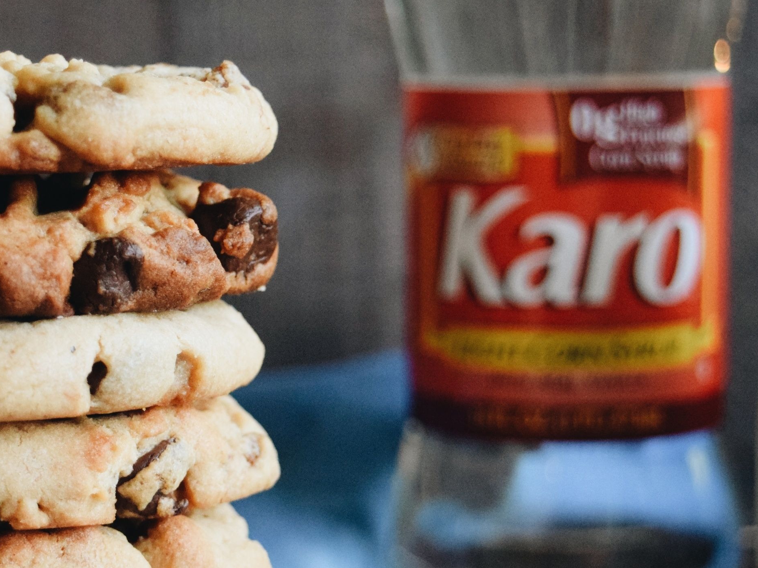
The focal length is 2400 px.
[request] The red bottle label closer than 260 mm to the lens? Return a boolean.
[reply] False
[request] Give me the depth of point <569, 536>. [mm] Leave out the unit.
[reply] 535
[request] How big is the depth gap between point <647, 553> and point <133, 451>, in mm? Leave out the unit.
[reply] 187
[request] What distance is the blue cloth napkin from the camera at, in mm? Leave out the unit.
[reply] 515
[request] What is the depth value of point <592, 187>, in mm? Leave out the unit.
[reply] 473
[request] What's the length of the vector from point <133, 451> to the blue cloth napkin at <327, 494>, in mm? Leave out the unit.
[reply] 170
